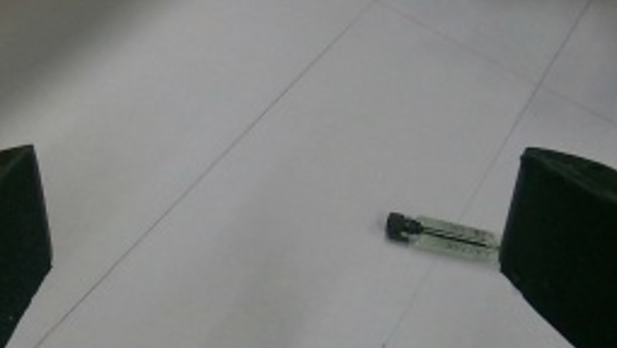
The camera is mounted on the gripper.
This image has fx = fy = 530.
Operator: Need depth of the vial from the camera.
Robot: 20.8 cm.
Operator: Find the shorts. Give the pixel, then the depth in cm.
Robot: Not found.
